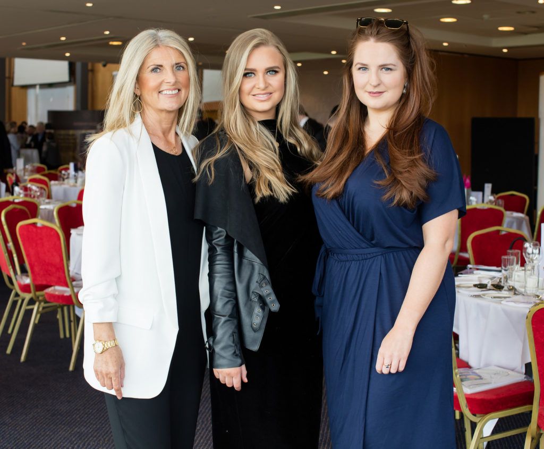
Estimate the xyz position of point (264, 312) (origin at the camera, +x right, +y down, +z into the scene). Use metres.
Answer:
(-0.02, 0.27, 2.15)

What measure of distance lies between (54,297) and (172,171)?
3229 millimetres

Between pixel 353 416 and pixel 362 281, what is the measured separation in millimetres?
410

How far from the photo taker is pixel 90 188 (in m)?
1.99

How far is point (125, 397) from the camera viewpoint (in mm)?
2068

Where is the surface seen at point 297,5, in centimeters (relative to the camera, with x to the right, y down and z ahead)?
(33, -284, 902)

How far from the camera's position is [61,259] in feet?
15.8

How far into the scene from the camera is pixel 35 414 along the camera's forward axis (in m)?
4.15

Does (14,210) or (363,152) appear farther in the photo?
(14,210)

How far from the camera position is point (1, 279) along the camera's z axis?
8320 mm

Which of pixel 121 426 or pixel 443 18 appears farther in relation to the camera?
pixel 443 18

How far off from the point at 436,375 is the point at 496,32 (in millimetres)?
11294

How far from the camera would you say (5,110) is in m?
25.9

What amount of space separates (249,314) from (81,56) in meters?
15.1

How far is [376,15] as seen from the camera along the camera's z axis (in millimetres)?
10273

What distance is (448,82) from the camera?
14.5 meters

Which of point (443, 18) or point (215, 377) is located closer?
point (215, 377)

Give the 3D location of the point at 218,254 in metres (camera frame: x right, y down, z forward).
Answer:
(-0.16, 0.09, 2.12)

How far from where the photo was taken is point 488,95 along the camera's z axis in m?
15.2

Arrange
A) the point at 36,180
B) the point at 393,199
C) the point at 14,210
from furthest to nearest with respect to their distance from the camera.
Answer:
the point at 36,180 > the point at 14,210 > the point at 393,199

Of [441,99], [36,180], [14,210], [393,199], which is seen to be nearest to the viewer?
[393,199]

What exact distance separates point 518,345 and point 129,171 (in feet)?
7.54

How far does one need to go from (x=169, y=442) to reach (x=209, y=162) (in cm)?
87
